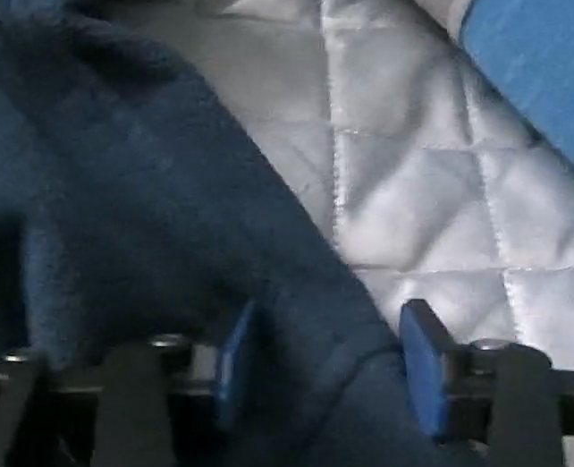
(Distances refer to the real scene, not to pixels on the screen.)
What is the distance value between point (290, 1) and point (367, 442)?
141mm

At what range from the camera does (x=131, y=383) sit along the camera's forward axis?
0.086 m

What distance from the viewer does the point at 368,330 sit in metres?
0.129

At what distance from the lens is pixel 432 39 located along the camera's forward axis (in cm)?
20.2

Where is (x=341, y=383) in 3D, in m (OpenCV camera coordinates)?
(0.010, 0.028, 0.123)

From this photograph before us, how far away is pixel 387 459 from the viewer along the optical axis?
118 millimetres

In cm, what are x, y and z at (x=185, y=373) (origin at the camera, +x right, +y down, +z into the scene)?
(-1.5, 2.1, 9.7)

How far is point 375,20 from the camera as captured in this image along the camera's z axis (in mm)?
204

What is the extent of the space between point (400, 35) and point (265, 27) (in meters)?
0.042

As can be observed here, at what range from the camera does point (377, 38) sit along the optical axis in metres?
0.200

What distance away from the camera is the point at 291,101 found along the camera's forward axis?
187 mm

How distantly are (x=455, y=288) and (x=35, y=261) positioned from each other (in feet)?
0.332

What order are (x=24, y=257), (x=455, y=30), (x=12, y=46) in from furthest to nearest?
(x=455, y=30), (x=12, y=46), (x=24, y=257)

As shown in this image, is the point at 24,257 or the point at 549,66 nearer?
the point at 24,257

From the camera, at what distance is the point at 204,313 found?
0.126 m

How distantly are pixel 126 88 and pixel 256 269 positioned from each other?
55 millimetres

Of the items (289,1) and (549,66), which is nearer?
(549,66)

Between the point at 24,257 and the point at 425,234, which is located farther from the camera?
the point at 425,234

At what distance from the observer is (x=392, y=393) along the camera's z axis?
12.3 cm

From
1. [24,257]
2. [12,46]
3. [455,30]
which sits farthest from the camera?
[455,30]

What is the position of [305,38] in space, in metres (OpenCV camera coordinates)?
(0.005, -0.059, 0.198)

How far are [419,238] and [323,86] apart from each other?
0.175 ft
